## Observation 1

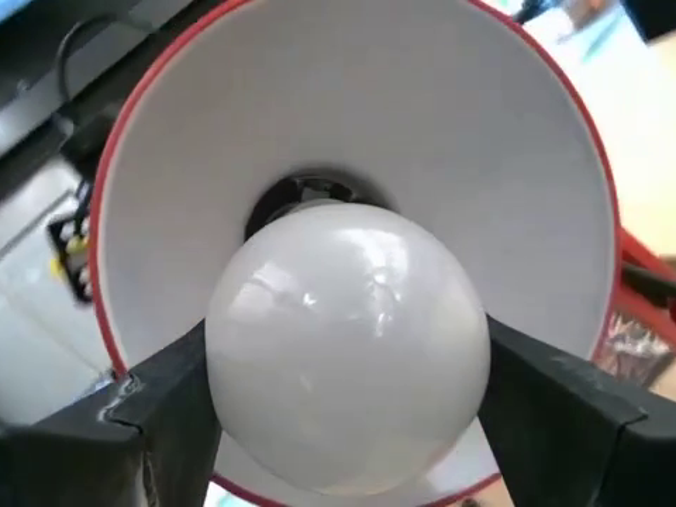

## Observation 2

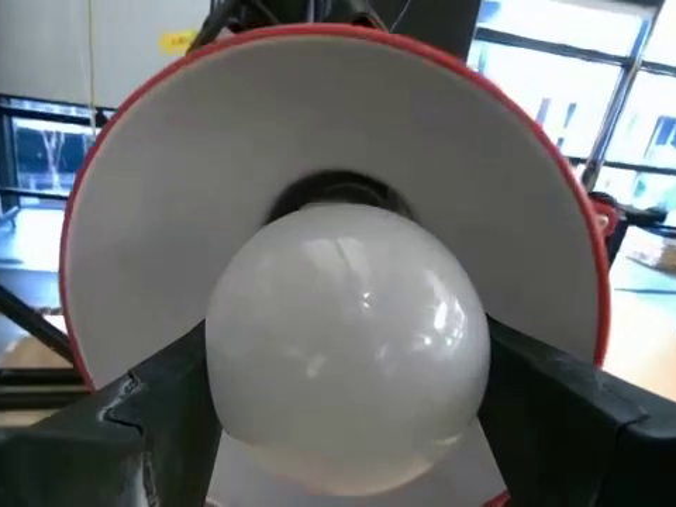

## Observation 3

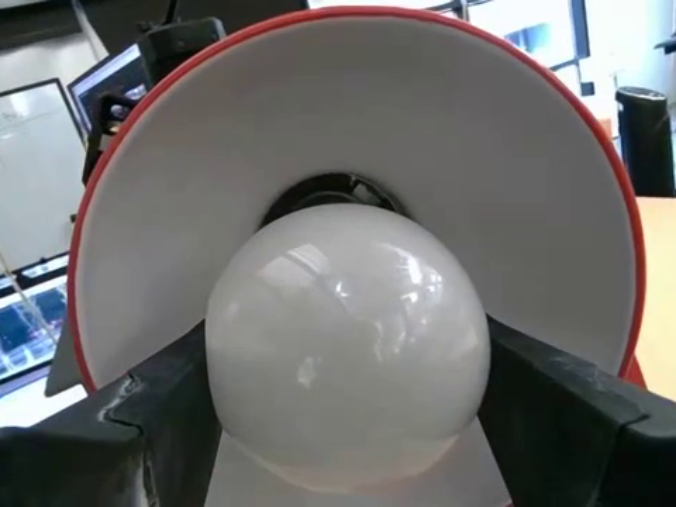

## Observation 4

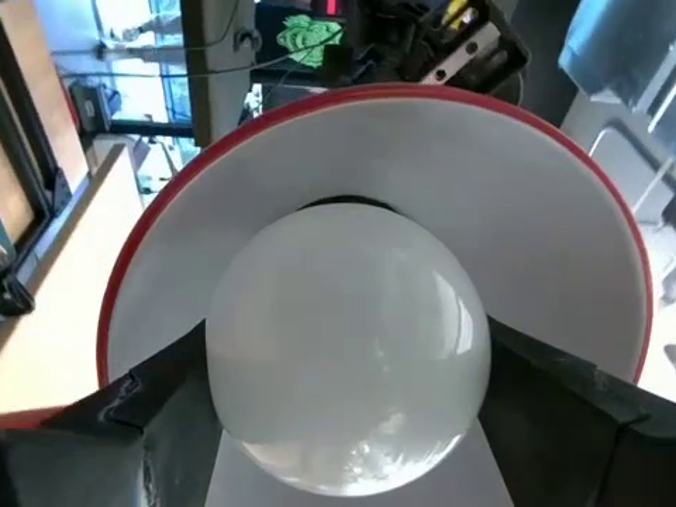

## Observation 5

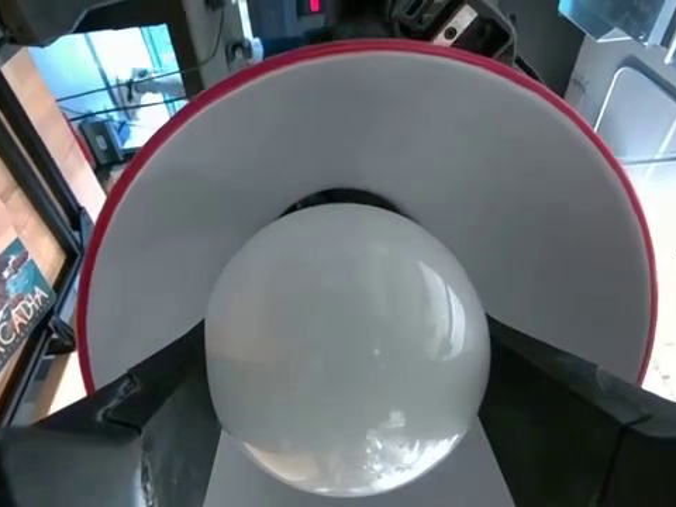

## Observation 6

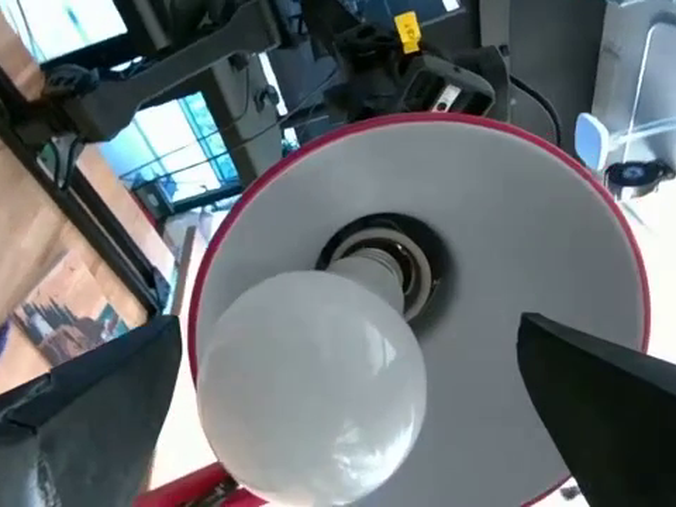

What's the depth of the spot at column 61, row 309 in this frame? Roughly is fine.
59 centimetres
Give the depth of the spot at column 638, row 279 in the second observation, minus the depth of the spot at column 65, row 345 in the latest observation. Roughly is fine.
321 centimetres
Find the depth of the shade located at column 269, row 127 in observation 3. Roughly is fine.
10 centimetres
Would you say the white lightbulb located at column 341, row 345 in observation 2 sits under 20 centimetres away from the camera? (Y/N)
Y
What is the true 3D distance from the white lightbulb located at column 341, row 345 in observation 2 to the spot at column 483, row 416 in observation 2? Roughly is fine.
4 centimetres
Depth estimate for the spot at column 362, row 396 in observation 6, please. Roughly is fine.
9 centimetres
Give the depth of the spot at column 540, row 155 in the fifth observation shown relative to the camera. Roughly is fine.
11 centimetres
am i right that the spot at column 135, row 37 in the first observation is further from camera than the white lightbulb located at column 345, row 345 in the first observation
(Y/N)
Y
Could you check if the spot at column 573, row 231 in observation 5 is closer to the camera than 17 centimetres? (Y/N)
Y
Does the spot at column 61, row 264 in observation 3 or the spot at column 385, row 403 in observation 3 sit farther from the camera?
the spot at column 61, row 264 in observation 3
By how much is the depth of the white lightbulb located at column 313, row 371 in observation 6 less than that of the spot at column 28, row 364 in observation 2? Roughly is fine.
61 centimetres
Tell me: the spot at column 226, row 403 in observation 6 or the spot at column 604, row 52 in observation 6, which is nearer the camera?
the spot at column 226, row 403 in observation 6
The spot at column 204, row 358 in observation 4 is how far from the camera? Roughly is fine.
8 centimetres
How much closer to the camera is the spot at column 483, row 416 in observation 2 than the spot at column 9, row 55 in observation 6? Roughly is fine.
53 centimetres
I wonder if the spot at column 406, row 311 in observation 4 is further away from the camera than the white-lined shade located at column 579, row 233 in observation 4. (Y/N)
N
